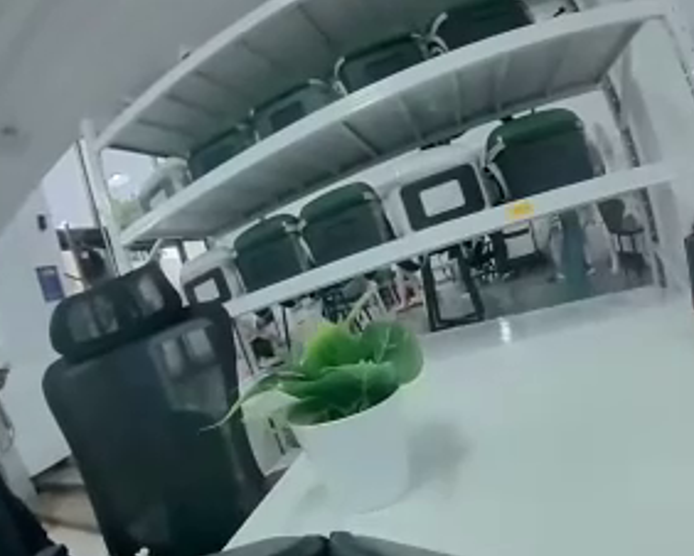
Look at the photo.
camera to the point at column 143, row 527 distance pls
0.70m
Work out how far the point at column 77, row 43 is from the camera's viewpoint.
1.80m
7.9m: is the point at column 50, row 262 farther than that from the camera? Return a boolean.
False
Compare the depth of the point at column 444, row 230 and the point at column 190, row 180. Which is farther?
The point at column 190, row 180
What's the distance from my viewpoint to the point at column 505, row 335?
1.26m
